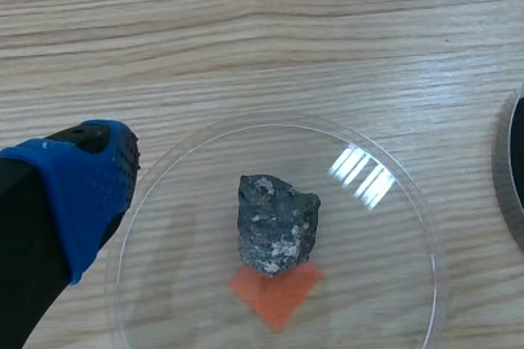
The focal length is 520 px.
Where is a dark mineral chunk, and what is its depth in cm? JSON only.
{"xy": [279, 215], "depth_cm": 14.2}
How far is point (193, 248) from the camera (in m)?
0.151
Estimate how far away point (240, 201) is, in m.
0.146
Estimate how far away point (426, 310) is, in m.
0.147
